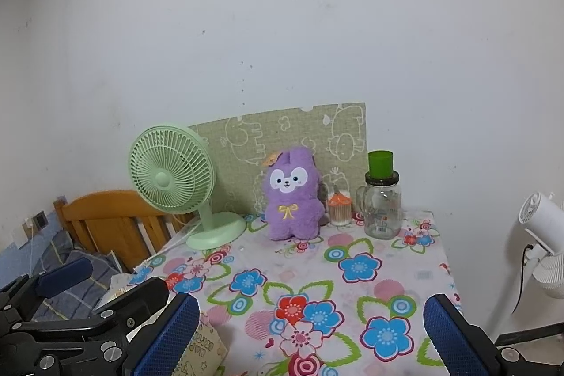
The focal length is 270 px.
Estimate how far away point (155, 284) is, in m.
0.13
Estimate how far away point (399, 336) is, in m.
0.36
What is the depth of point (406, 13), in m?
0.47
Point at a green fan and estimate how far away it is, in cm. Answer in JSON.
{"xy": [176, 185], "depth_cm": 53.1}
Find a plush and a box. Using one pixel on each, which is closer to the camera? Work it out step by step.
Plush: at (293, 194), depth: about 61.6 cm
Box: at (189, 375), depth: about 27.9 cm
Compare the depths: 27.9 < 61.6
Answer: box
